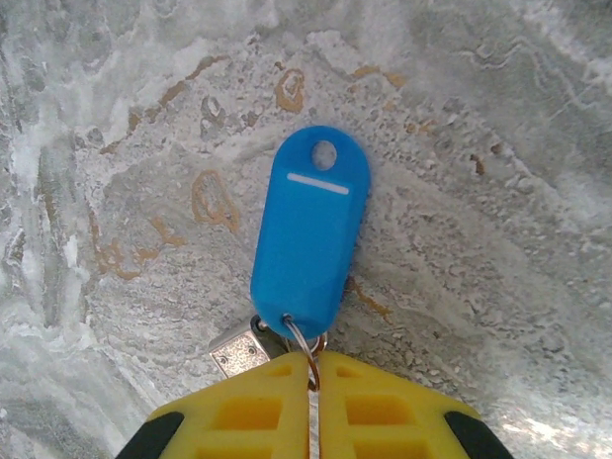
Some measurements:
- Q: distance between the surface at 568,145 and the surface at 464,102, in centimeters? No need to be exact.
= 2
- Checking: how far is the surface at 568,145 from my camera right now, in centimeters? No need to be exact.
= 7
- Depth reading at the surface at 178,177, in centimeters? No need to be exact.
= 10
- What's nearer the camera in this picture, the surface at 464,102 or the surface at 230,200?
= surface at 464,102
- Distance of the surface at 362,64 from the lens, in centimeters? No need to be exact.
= 8
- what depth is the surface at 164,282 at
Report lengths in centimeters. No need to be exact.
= 11
